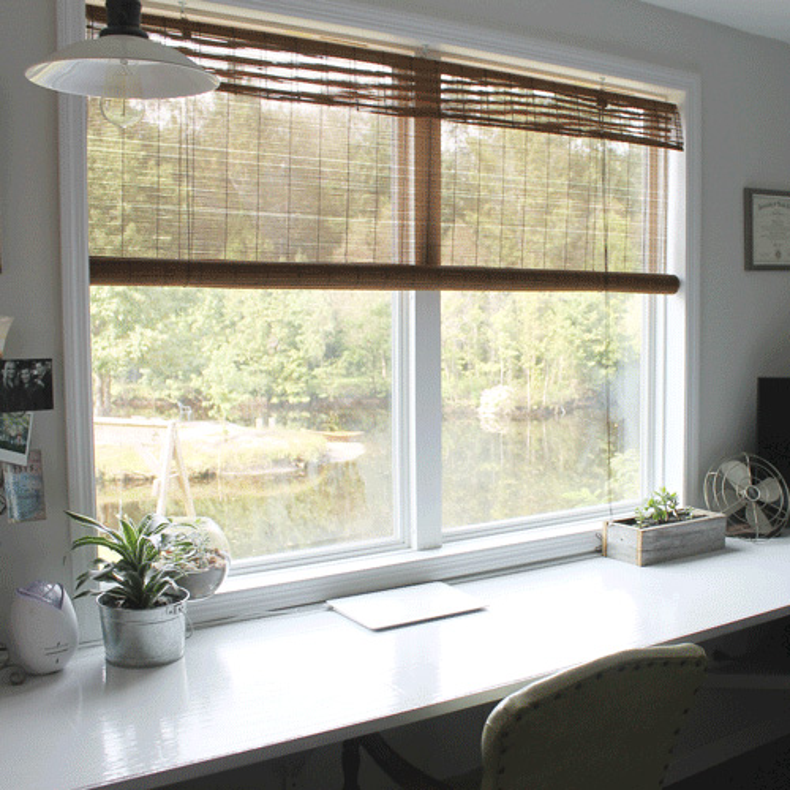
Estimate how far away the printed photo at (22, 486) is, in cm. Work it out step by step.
Endpoints: (31, 450), (37, 521)
Physical size ≈ 16.0 cm
Size in the image = √((37 - 31)² + (521 - 450)²) = 71 px
Focal length ≈ 890 px
Depth = focal length · physical size / size in the image = 890 · 16.0 / 71 = 200.6 cm
